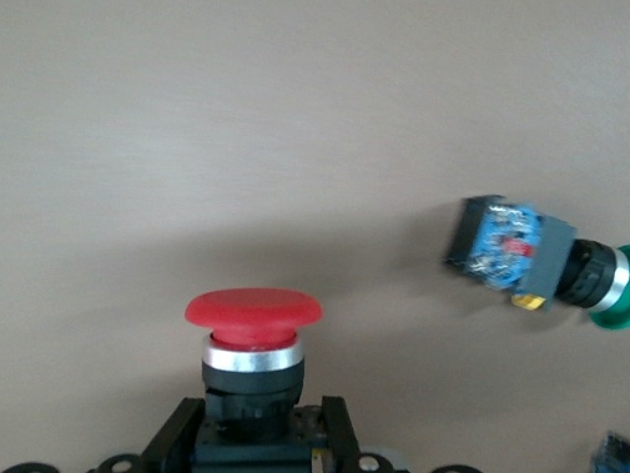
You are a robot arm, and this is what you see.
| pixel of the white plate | not in frame |
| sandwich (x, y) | no sandwich in this image |
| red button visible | yes |
